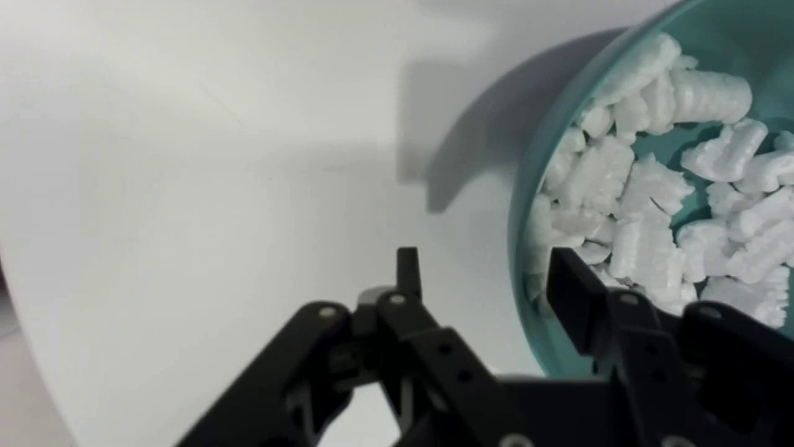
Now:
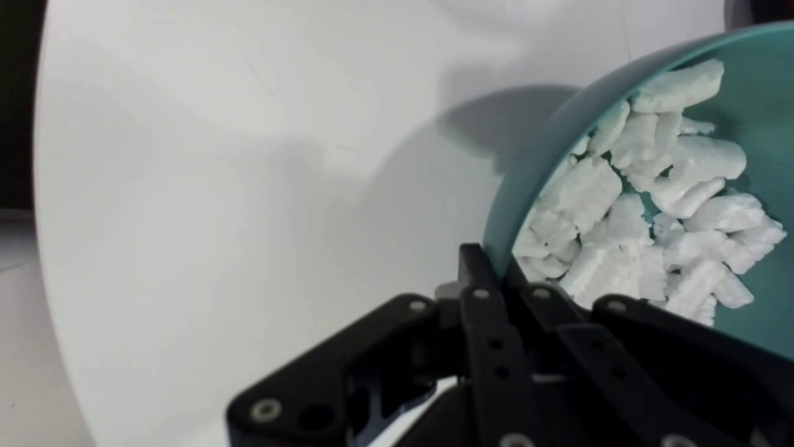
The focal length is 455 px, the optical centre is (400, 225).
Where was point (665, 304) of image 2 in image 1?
[746, 304]
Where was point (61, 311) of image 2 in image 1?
[57, 385]
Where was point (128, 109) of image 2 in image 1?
[80, 161]
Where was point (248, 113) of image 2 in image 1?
[214, 144]
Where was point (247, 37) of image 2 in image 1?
[196, 57]
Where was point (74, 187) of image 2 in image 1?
[42, 254]
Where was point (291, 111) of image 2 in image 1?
[262, 135]
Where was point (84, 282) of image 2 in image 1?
[75, 352]
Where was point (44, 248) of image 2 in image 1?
[26, 323]
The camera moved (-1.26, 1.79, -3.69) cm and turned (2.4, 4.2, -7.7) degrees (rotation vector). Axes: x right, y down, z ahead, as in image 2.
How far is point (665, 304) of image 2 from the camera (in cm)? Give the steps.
Same point in image 1: (746, 304)
Lens distortion: small
Without the rotation = (746, 304) rotated by (-2.4, -4.2, 7.7) degrees = (685, 361)
Disparity in y = 361 - 304 = 57 px
Pixels from centre = 361 - 225 = 136 px
Depth = (focal length × move down - pixels from centre × move ahead) / disparity = (455 × 1.79 - 136 × (-3.69)) / 57 = (814.45 - (-501.84)) / 57 = 1316.29 / 57 = 23.1 cm
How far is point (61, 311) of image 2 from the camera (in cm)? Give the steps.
Same point in image 1: (57, 385)
Lens distortion: small
Without the rotation = (57, 385) rotated by (-2.4, -4.2, 7.7) degrees = (-26, 364)
Disparity in x = -26 - 61 = -87 px
Pixels from centre = -26 - 400 = -426 px
Depth = (focal length × move right - pixels from centre × move ahead) / disparity = (455 × (-1.26) - (-426) × (-3.69)) / (-87) = (-573.3 - 1571.94) / (-87) = -2145.24 / (-87) = 24.7 cm
